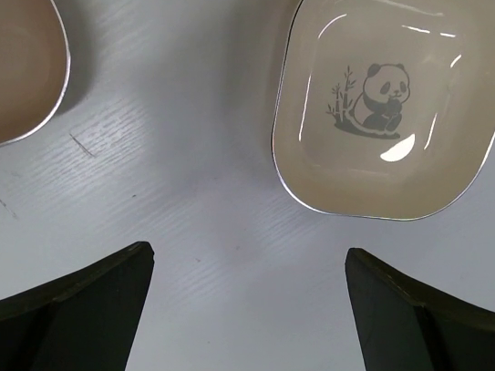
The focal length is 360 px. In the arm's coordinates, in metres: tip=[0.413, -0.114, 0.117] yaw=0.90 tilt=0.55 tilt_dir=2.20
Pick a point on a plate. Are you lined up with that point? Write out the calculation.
Plate: at (398, 81)
Where the gripper would land: (229, 185)
Error right in the picture ≈ 0.113 m
Error up in the picture ≈ 0.068 m
Picture right, in the arm's axes = (cos(yaw), sin(yaw)) = (cos(0.90), sin(0.90)) = (0.622, 0.783)
Picture up, in the arm's axes = (-sin(yaw), cos(yaw)) = (-0.783, 0.622)
Move = error right × picture right + error up × picture up = 0.113 × (0.622, 0.783) + 0.068 × (-0.783, 0.622) = (0.017, 0.131) m
Goal = tip + move = (0.413, -0.114) + (0.017, 0.131) = (0.430, 0.017) m
Distance to move = √(0.017² + 0.131²) = 0.132 m
Lined up (within 0.02 m)? 0.132 ≥ 0.02, so no
